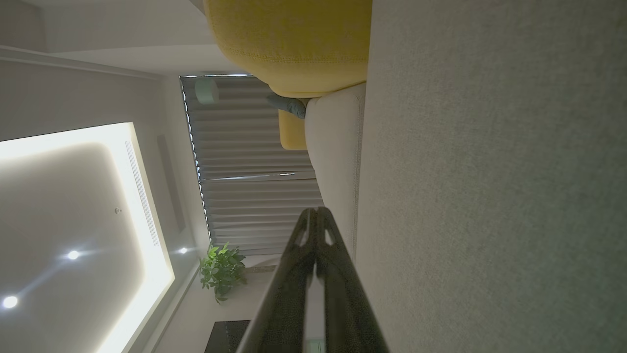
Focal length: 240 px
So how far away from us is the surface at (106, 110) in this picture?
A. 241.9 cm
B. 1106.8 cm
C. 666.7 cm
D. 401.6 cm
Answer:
A.
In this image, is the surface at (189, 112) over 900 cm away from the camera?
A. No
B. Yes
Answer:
A.
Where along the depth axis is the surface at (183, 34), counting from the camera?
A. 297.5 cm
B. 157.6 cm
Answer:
B.
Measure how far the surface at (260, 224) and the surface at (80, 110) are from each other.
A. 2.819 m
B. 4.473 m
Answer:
A.
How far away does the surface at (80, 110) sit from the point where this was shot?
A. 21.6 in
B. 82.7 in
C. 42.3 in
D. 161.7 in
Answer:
B.
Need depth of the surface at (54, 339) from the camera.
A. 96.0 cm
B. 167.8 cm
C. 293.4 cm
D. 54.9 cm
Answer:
B.
